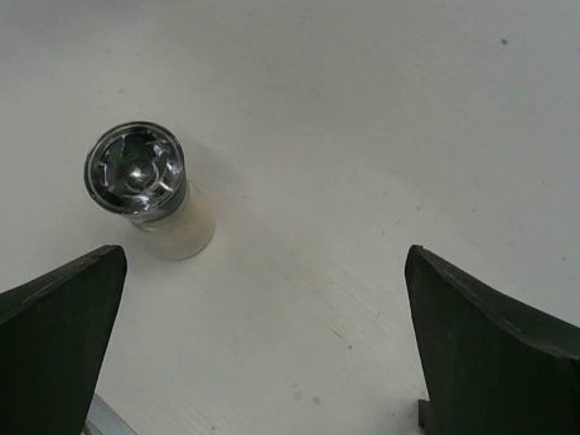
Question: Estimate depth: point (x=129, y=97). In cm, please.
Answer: Depth: 46.6 cm.

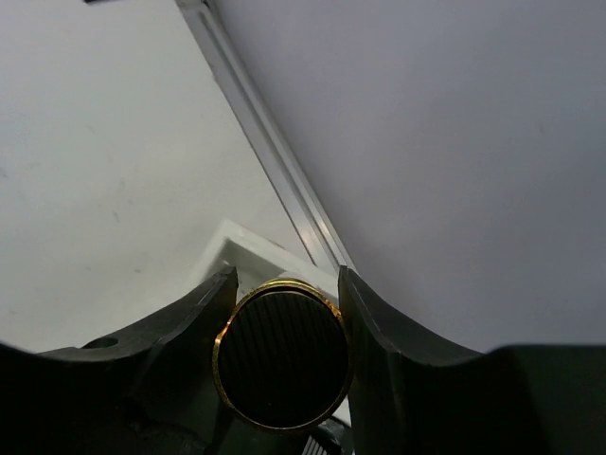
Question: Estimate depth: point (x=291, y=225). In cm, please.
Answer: Depth: 48.3 cm.

